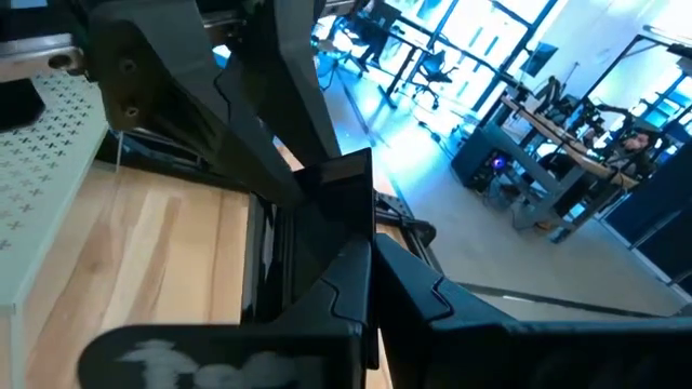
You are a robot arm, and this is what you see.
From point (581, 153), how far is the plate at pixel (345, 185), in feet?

11.4 feet.

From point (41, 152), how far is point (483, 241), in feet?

9.5 feet.

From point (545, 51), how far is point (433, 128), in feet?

5.0 feet.

